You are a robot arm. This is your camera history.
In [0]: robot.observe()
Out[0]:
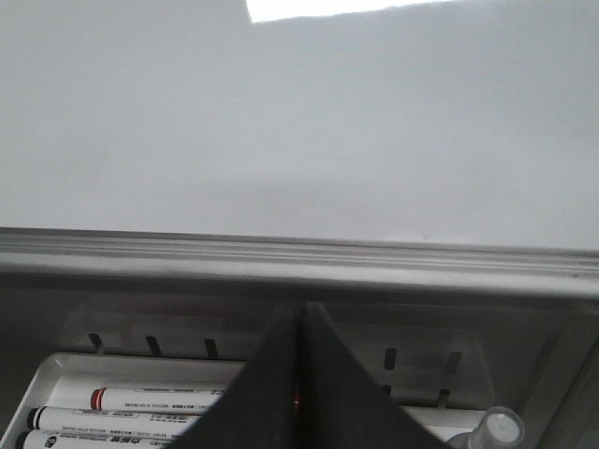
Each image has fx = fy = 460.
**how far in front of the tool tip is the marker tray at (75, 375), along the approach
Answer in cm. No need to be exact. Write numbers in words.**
seventeen centimetres

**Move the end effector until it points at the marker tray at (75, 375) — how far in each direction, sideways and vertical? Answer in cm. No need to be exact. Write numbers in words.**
left sixteen centimetres and down fifteen centimetres

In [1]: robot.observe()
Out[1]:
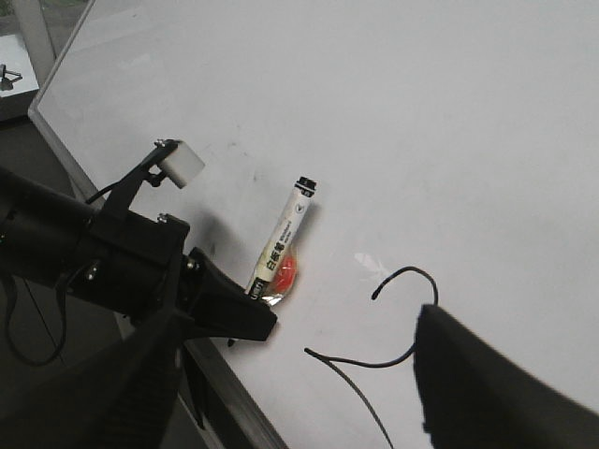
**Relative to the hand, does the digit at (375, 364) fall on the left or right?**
right

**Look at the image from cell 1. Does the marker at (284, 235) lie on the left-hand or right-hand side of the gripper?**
left

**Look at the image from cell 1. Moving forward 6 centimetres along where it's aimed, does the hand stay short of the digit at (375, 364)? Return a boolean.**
true

